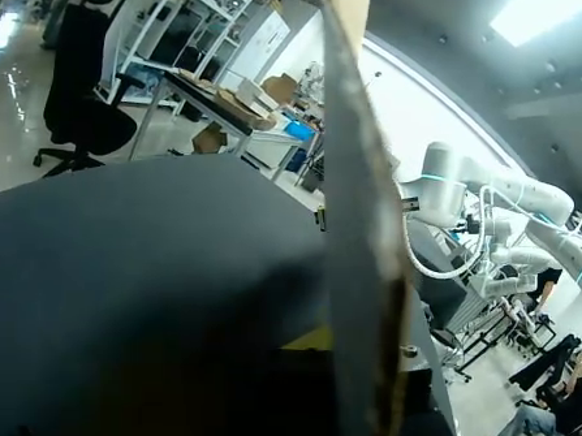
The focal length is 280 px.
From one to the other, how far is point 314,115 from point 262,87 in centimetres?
327.2

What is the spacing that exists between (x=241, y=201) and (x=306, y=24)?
177.61 inches

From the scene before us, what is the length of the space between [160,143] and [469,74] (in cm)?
455.2

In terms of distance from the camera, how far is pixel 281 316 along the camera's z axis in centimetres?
34.7

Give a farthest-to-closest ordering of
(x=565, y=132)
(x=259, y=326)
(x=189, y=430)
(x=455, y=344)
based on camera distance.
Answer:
1. (x=565, y=132)
2. (x=455, y=344)
3. (x=259, y=326)
4. (x=189, y=430)

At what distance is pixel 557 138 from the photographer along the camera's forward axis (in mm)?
2696

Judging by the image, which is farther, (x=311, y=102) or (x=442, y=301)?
(x=311, y=102)

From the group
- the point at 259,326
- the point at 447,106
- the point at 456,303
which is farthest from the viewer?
the point at 447,106

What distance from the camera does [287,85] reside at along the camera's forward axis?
56.47 inches

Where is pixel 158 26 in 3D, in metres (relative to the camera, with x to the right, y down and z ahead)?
(-1.386, -1.815, 1.936)

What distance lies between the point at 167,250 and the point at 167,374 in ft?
0.551

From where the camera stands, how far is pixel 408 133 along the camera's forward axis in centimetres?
432.5

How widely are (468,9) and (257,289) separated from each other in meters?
3.797

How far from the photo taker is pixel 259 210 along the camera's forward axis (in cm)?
57.9

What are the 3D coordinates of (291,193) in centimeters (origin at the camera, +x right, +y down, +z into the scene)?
(-0.3, -30.8, 342.5)

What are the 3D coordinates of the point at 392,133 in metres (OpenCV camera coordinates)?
(1.729, -1.505, 4.394)

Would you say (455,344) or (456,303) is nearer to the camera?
(456,303)

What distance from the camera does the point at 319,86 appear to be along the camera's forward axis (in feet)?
14.630

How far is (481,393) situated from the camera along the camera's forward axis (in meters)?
1.665

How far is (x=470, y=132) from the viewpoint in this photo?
157.14 inches

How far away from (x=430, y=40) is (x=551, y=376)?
16.737 ft

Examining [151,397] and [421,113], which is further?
[421,113]

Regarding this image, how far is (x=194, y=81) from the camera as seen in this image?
1433mm
